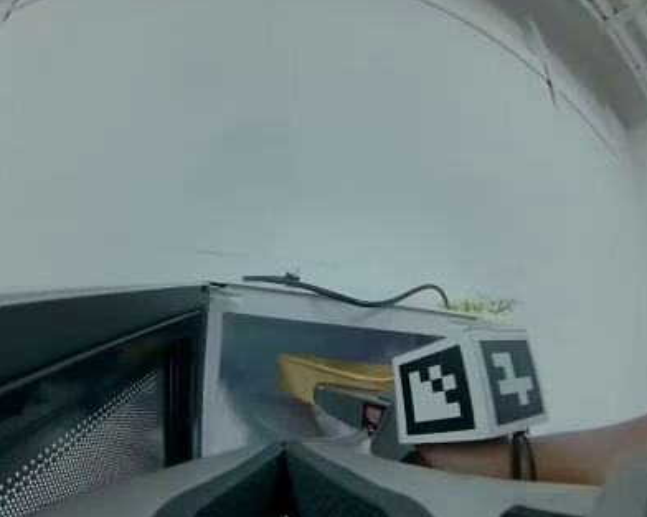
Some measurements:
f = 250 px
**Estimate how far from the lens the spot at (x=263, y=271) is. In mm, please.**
That's 573 mm.

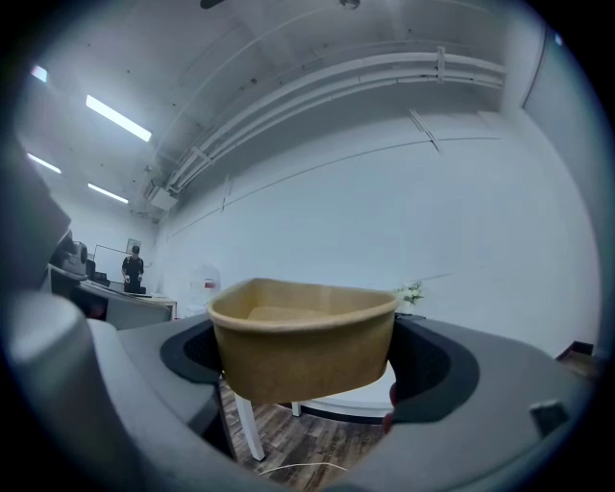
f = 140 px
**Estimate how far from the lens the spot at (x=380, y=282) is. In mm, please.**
That's 918 mm.

